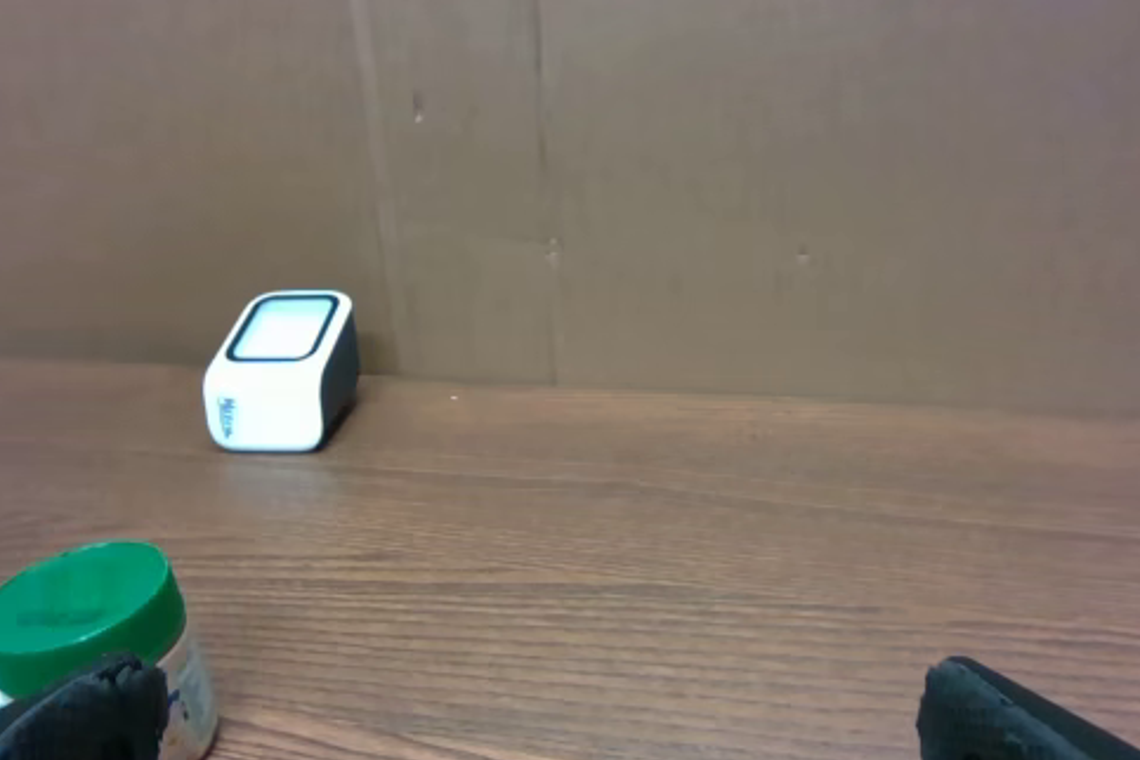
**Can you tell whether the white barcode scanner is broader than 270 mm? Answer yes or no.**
No.

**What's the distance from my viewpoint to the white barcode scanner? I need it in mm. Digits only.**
549

